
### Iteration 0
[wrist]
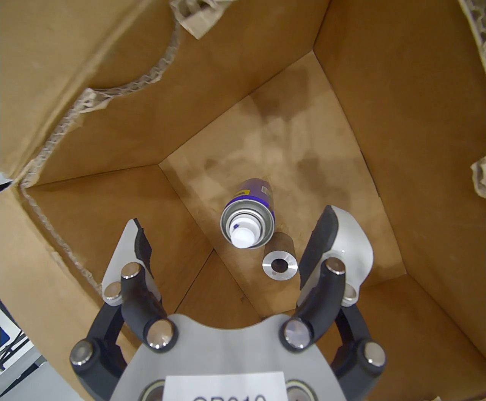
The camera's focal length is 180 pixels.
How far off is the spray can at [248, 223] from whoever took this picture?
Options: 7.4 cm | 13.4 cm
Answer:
13.4 cm
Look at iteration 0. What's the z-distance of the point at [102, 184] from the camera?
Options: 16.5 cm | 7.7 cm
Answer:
16.5 cm
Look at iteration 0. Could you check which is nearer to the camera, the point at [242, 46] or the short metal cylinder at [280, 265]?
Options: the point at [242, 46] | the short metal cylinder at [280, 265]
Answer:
the point at [242, 46]

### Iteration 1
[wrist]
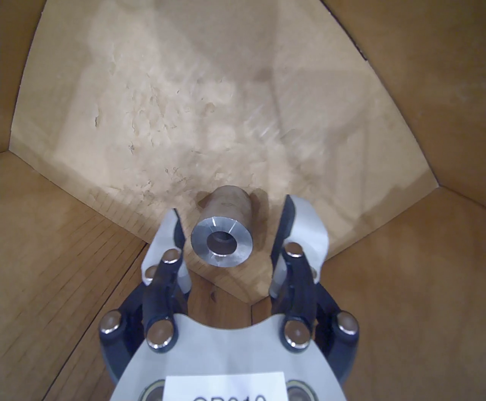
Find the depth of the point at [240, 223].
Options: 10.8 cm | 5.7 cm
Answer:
10.8 cm
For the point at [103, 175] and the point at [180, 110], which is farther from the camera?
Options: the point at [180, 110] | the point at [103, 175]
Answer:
the point at [103, 175]

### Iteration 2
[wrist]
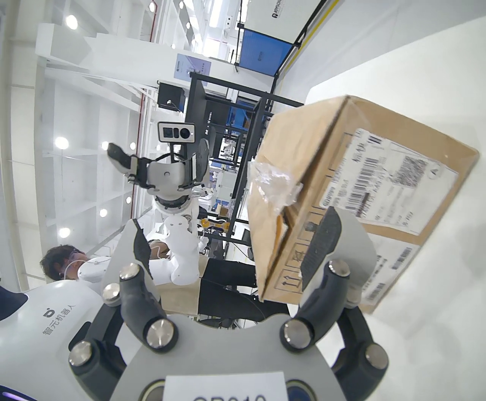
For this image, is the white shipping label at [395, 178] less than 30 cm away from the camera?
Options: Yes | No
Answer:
Yes
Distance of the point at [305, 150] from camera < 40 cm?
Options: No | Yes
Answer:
Yes
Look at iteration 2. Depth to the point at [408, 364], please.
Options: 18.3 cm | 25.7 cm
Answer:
18.3 cm
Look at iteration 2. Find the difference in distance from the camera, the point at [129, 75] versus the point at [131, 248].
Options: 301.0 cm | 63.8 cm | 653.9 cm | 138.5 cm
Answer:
301.0 cm
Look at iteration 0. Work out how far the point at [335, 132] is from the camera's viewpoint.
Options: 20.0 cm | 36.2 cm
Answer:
20.0 cm
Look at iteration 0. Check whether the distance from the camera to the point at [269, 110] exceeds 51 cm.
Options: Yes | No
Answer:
No
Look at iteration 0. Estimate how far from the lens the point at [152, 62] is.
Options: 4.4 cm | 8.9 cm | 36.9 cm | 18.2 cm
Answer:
8.9 cm
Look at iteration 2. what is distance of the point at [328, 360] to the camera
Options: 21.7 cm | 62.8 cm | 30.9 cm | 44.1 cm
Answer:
30.9 cm
